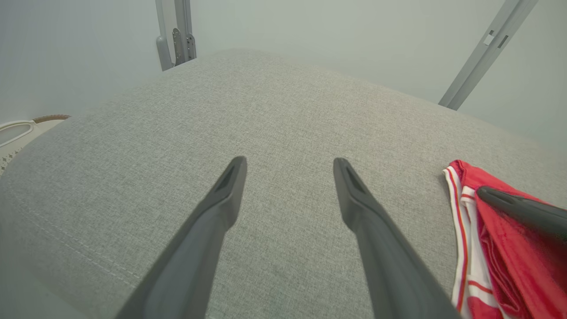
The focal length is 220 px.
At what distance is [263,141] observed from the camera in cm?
25.0

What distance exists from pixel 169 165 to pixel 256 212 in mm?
100

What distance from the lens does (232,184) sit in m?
0.085

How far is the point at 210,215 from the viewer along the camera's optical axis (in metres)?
0.072

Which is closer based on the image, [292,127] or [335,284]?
[335,284]

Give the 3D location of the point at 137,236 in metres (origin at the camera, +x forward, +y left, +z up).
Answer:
(0.172, 0.118, -0.068)

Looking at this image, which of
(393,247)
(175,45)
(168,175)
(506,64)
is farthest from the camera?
(175,45)

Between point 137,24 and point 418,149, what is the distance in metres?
0.837

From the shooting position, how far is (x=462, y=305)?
6.15 inches

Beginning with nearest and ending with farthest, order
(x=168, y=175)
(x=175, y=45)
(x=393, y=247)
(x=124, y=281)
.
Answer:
(x=393, y=247) → (x=124, y=281) → (x=168, y=175) → (x=175, y=45)

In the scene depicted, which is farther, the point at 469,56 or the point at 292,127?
the point at 469,56

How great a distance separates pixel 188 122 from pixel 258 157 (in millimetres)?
100

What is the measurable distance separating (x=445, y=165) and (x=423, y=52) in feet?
1.796

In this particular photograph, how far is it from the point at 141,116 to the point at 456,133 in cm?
44.7

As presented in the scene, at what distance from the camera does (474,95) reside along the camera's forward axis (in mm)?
669

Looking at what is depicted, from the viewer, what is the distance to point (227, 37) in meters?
0.807

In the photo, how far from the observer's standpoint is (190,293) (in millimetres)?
57

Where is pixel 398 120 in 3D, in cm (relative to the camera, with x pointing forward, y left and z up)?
(32.6, -17.5, 5.0)

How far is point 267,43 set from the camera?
2.568 feet

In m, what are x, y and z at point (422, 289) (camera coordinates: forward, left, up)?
(0.052, -0.035, -0.034)

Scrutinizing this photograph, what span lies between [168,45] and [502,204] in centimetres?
98.6

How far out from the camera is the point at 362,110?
1.089ft
